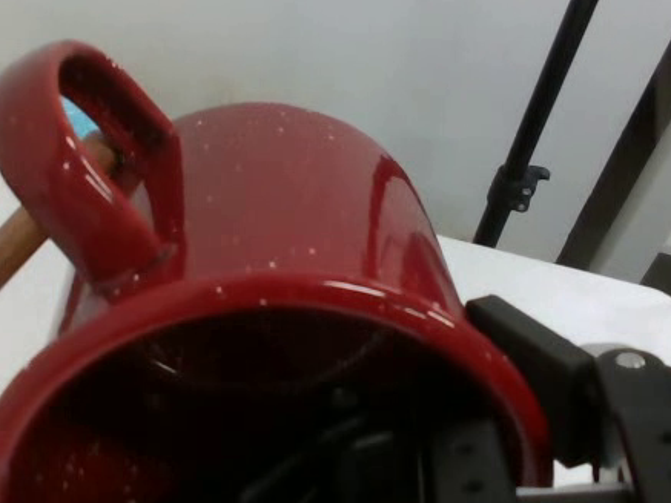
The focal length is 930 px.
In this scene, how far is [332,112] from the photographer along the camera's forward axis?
1.111 metres

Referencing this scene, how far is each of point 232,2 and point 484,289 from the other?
547 mm

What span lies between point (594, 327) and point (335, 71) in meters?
0.559

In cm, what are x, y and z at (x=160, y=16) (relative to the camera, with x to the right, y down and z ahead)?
(-19.6, -26.5, 103.8)

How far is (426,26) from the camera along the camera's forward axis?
1.002m

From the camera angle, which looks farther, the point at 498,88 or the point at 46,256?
the point at 498,88

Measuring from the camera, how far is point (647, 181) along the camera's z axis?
3.551ft

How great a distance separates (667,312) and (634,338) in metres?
0.036

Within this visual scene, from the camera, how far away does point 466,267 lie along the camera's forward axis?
2.012 ft

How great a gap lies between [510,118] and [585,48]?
146 millimetres

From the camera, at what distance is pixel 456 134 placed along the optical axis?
3.641 ft

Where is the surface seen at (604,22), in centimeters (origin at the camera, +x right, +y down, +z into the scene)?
(26.7, -22.9, 93.0)

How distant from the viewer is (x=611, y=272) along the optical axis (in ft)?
3.852

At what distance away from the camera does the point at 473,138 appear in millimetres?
1112

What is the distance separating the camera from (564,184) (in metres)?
1.103

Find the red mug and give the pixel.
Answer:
[275, 296]

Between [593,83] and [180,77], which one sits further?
[180,77]

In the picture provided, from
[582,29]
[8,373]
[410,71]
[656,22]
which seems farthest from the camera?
[410,71]
